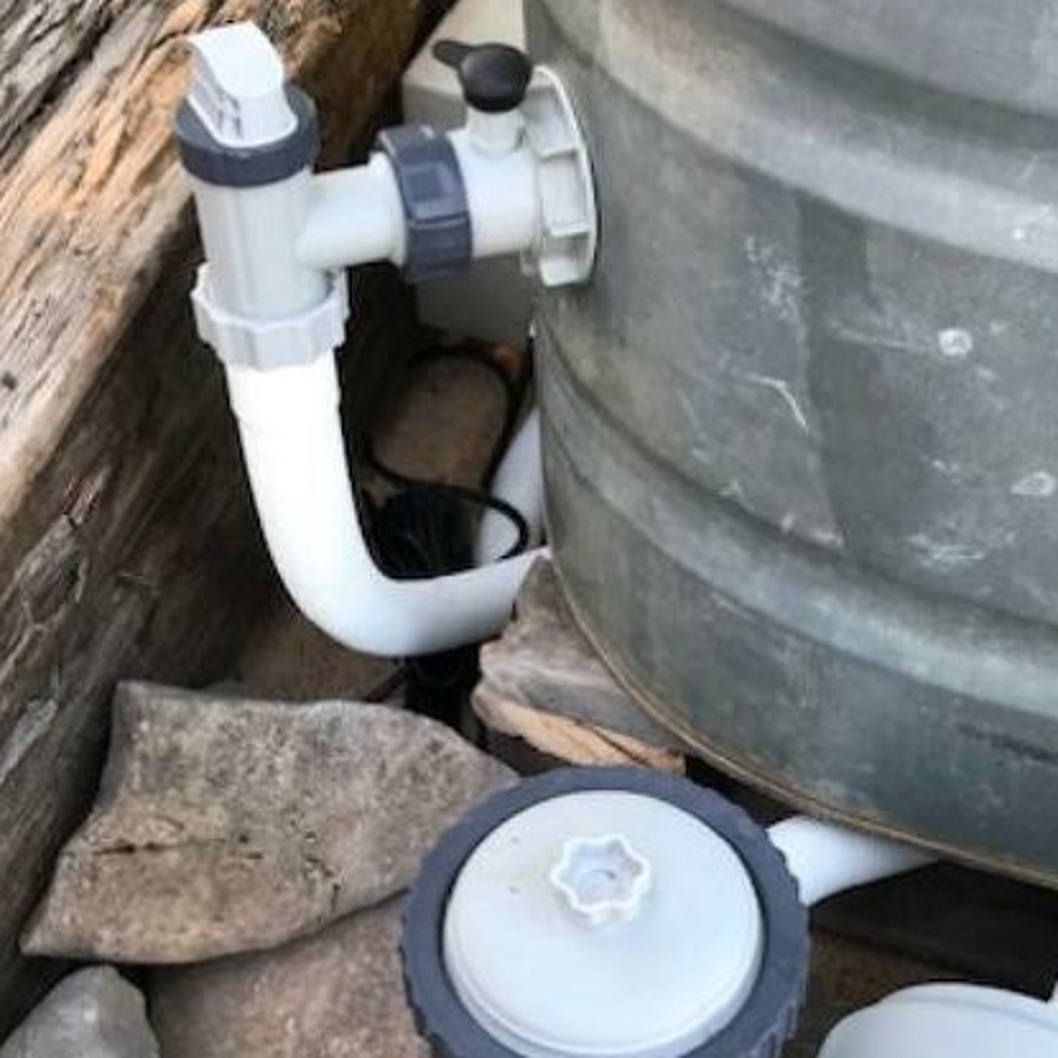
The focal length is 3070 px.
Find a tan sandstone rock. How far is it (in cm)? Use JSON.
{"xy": [248, 822], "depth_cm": 154.3}
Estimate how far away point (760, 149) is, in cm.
128.1
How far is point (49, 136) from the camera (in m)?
1.596
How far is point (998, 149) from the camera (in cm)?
122.1
